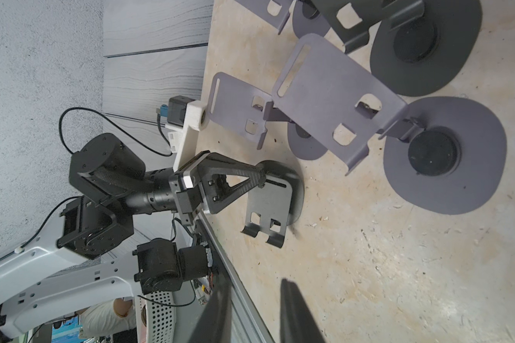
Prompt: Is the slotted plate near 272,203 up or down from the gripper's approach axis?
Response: Down.

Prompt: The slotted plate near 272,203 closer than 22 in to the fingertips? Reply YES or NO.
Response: YES.

